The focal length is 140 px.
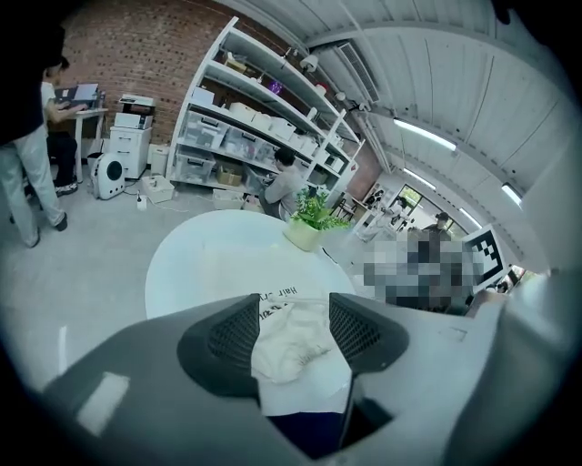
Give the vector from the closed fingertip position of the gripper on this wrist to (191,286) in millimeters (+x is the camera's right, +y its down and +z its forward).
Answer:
(-165, 34, 65)

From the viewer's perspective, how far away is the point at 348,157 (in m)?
2.553

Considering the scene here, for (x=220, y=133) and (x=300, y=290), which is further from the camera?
(x=220, y=133)

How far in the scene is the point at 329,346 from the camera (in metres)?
0.188

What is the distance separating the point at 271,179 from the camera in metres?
1.812

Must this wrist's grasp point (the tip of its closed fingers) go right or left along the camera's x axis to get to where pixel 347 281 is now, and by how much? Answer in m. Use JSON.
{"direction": "right", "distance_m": 0.161}

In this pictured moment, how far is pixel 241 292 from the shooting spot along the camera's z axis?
0.690 feet

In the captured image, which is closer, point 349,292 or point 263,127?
point 349,292

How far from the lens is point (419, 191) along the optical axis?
386.3cm

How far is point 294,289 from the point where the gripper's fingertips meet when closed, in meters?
0.177

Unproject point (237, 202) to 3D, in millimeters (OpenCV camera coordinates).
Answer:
(-667, -326, 1566)

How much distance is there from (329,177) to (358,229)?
1548 millimetres

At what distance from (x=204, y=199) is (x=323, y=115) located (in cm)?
240.6

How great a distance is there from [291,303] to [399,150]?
5.089m

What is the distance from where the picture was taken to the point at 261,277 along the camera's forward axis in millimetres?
258

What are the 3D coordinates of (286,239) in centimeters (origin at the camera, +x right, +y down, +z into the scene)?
(-2.0, 3.1, 42.2)

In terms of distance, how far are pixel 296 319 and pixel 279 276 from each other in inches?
3.97

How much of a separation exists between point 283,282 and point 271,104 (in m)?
2.238

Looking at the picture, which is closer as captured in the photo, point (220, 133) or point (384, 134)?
point (220, 133)

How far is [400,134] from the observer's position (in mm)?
2433

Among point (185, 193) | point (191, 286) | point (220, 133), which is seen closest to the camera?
point (191, 286)

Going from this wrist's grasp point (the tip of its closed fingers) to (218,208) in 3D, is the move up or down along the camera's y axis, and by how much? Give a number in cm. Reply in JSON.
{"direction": "up", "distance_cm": 29.2}

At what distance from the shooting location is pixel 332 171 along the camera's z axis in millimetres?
2562

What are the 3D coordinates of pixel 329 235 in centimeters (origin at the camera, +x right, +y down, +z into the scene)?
(66.3, 10.3, 246.8)

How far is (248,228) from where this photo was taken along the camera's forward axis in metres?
0.370

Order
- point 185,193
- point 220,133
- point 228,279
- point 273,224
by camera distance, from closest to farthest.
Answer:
point 228,279 < point 273,224 < point 220,133 < point 185,193

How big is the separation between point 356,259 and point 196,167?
2.555 meters
